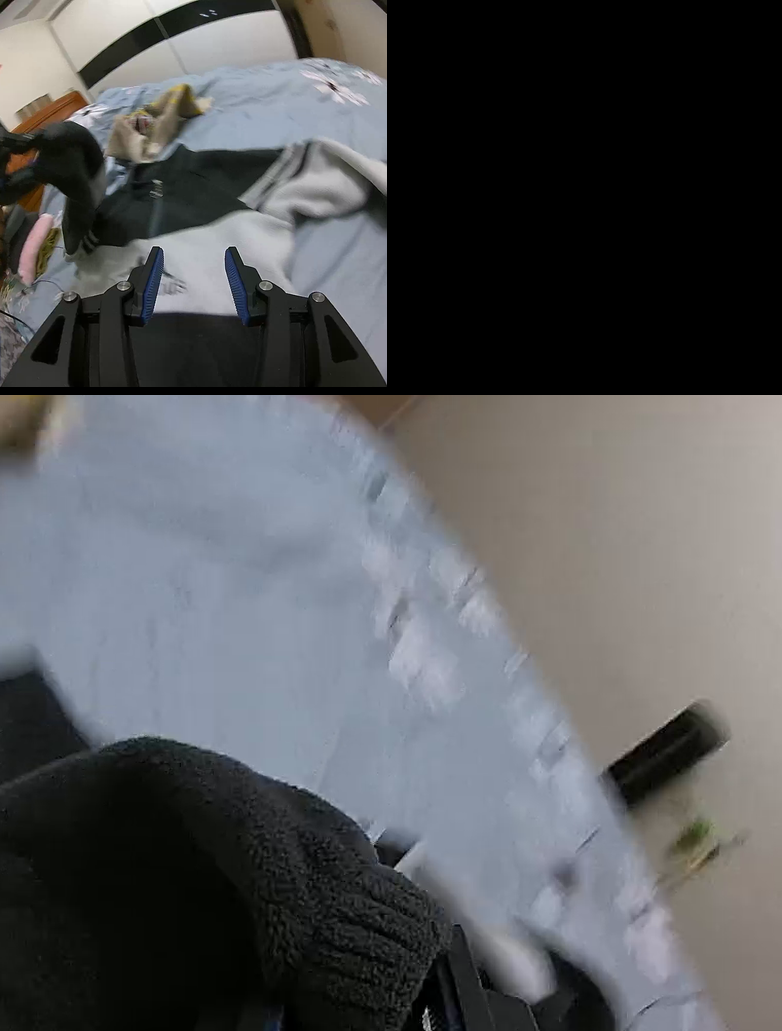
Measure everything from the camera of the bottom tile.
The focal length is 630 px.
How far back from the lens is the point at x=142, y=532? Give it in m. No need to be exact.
0.44 m.
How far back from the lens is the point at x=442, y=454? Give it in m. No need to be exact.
2.72 m.
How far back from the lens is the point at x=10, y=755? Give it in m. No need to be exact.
0.23 m.
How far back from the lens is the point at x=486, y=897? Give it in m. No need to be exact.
0.50 m.
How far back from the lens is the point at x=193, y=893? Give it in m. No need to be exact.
0.10 m.
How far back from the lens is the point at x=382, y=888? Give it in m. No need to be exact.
0.10 m.
